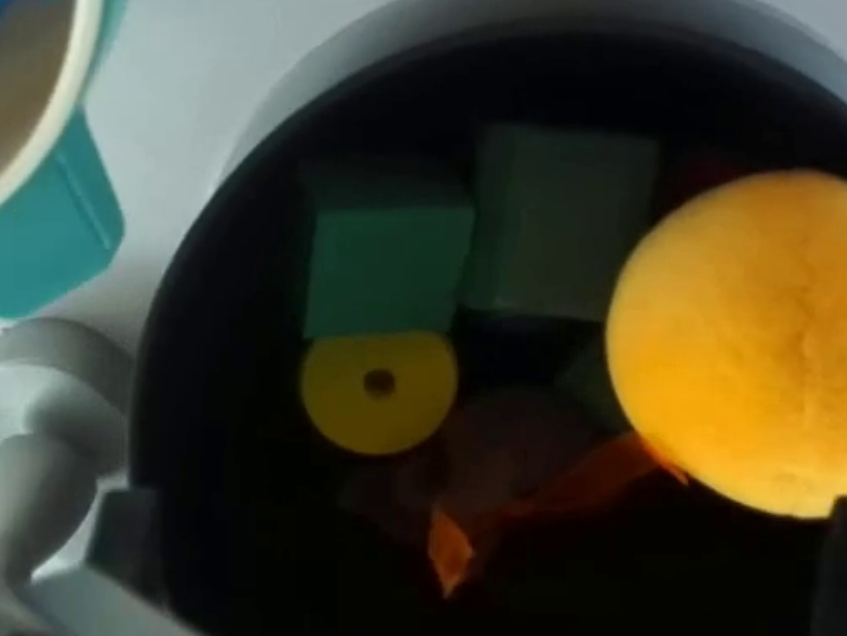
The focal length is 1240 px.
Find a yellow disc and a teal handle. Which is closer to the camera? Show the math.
Yellow disc: pixel (380, 380), depth ≈ 28.1 cm
Teal handle: pixel (27, 253), depth ≈ 19.1 cm
Depths: 19.1 < 28.1
Closer: teal handle
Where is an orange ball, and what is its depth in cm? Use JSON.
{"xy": [792, 346], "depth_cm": 21.2}
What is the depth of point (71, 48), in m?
0.165
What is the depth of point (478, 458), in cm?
27.9
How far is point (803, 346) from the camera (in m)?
0.212
